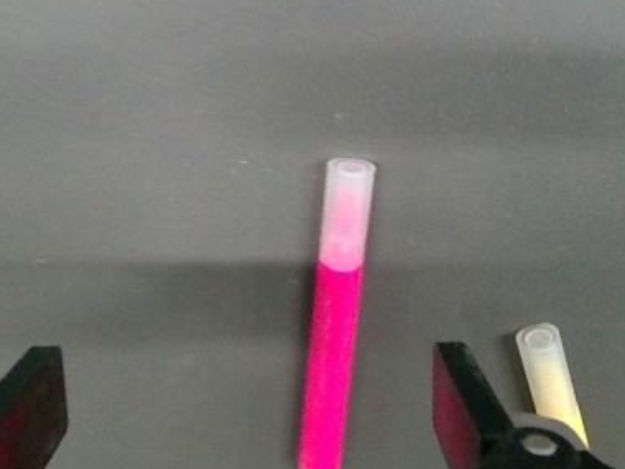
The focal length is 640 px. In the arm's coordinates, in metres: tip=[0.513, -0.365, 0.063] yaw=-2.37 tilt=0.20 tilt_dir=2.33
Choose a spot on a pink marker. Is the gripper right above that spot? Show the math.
Pink marker: pixel (349, 178)
Where the gripper would land: (262, 265)
Gap right in the picture ≈ 0.030 m
Gap up in the picture ≈ 0.035 m
Picture right, in the arm's axes = (cos(yaw), sin(yaw)) = (cos(-2.37), sin(-2.37)) = (-0.717, -0.697)
Picture up, in the arm's axes = (-sin(yaw), cos(yaw)) = (0.697, -0.717)
Move = gap right × picture right + gap up × picture up = 0.030 × (-0.717, -0.697) + 0.035 × (0.697, -0.717) = (0.003, -0.046) m
Target = tip + move = (0.513, -0.365) + (0.003, -0.046) = (0.516, -0.411) m
Distance to move = √(0.003² + (-0.046)²) = 0.046 m
Lined up (within 0.02 m)? 0.046 ≥ 0.02, so no
